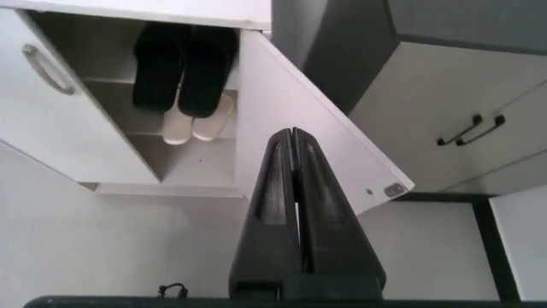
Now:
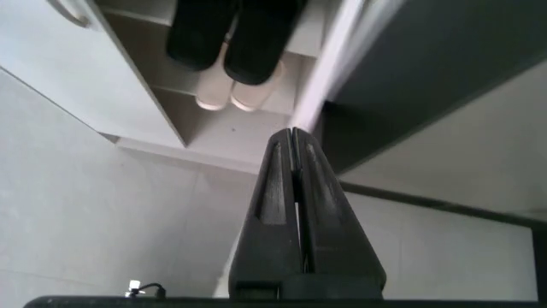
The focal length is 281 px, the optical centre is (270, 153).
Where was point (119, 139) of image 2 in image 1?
[97, 185]
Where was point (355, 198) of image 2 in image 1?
hidden
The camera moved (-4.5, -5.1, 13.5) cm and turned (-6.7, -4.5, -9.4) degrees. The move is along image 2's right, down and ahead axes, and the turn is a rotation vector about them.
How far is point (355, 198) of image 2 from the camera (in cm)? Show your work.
In image 1: hidden, so can't triangulate
Depth by eye ≈ 105.0 cm
